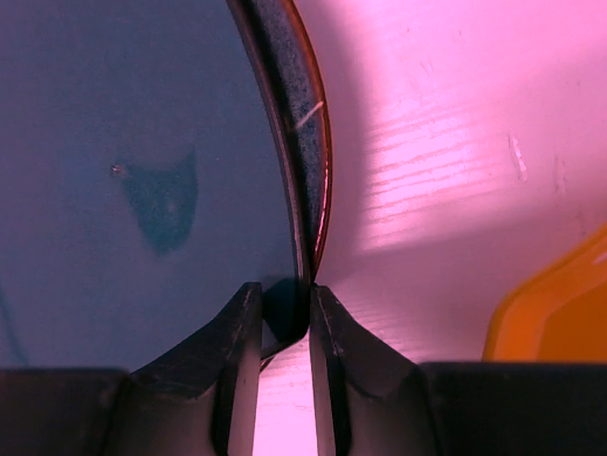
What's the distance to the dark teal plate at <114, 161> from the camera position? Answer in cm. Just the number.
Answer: 18
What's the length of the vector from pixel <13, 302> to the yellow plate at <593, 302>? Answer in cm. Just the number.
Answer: 23
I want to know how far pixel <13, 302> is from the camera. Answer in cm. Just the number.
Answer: 21
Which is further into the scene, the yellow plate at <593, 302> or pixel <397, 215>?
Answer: pixel <397, 215>
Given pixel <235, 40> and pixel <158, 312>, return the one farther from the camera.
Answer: pixel <158, 312>
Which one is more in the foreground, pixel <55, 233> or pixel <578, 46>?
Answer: pixel <578, 46>
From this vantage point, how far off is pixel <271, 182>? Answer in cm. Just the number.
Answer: 15
